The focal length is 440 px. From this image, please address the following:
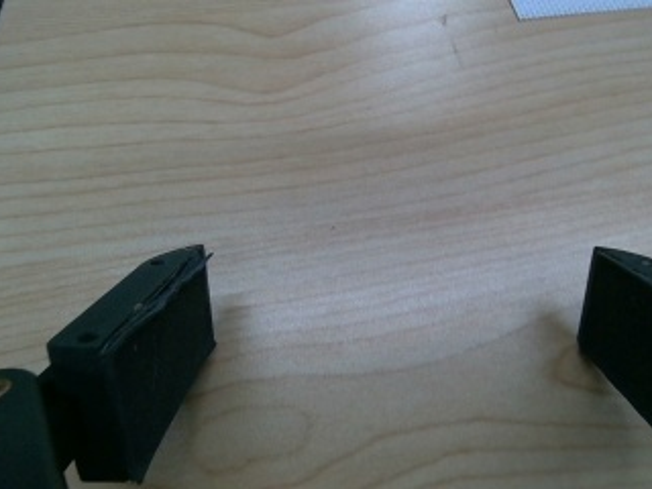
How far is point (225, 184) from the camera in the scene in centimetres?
12.2

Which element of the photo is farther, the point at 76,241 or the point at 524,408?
the point at 76,241

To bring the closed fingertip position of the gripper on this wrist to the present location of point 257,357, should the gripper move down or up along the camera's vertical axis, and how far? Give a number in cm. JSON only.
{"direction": "down", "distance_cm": 1.8}

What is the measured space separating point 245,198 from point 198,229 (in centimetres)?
1.4

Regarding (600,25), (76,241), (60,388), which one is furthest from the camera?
(600,25)

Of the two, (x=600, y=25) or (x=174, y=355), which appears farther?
(x=600, y=25)

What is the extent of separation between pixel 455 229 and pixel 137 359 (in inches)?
3.11

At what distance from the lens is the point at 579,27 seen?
140 mm

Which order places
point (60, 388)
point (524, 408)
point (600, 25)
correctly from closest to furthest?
point (60, 388)
point (524, 408)
point (600, 25)

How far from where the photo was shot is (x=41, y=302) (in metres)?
0.111

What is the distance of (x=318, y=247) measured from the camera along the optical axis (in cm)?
11.3

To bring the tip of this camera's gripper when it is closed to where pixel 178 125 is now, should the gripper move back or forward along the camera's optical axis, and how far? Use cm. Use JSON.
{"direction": "forward", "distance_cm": 1.9}

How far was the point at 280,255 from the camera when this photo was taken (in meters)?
0.112

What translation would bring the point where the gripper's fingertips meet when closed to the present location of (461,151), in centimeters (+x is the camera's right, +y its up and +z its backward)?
(2.1, 3.4, -1.0)

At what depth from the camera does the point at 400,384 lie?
0.320ft

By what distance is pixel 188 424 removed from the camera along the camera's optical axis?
0.320ft

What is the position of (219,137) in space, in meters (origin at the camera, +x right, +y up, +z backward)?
(-0.030, 0.031, -0.129)

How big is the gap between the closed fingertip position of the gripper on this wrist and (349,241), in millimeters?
14

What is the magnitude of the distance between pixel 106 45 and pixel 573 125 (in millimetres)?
147

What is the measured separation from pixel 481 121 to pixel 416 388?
78 mm

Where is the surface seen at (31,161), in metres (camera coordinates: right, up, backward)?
(-0.082, 0.023, -0.129)

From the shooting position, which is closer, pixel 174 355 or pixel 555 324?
pixel 174 355

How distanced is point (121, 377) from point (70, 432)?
0.011m

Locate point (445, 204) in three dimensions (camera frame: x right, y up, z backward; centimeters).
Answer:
(3.2, 1.1, -11.5)

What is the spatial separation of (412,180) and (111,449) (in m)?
0.090

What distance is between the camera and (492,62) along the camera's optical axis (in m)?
0.136

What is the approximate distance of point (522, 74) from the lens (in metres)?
0.133
